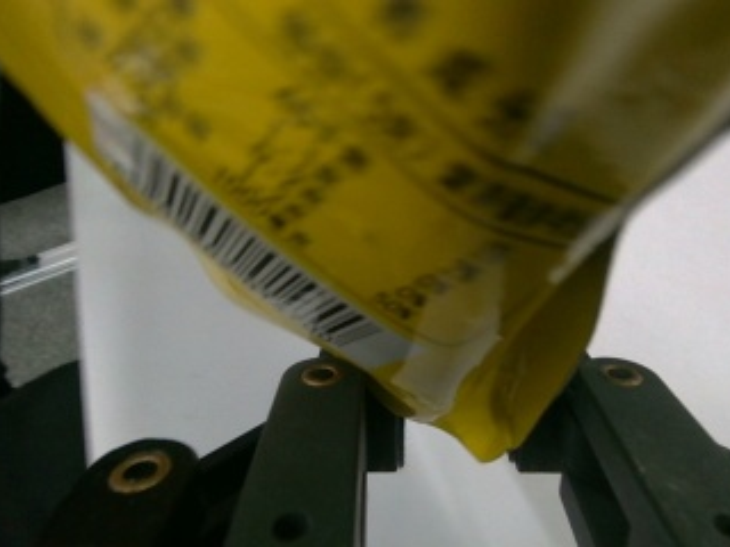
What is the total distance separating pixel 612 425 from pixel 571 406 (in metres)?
0.011

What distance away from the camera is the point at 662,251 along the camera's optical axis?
17.6 cm

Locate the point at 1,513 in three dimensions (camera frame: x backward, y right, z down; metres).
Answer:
(-0.201, -0.139, 0.092)

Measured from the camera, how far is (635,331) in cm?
15.8

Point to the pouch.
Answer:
[377,137]

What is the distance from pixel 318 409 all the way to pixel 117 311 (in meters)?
0.158

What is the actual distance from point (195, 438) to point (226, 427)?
10 mm

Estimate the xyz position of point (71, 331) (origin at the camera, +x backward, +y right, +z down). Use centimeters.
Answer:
(-105.9, -59.7, 11.9)

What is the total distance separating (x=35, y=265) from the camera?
1.195m

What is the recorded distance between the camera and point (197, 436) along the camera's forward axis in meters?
0.159

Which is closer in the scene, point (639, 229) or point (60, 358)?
point (639, 229)

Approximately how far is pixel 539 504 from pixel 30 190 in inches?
52.89

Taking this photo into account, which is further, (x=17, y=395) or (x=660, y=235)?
(x=17, y=395)

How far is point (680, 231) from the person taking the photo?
181 mm

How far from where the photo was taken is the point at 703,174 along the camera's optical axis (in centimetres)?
19.8

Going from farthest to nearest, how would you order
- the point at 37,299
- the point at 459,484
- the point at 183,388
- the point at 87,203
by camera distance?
1. the point at 37,299
2. the point at 87,203
3. the point at 183,388
4. the point at 459,484

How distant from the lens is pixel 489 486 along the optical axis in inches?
5.32

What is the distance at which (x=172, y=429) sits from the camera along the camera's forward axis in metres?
0.162
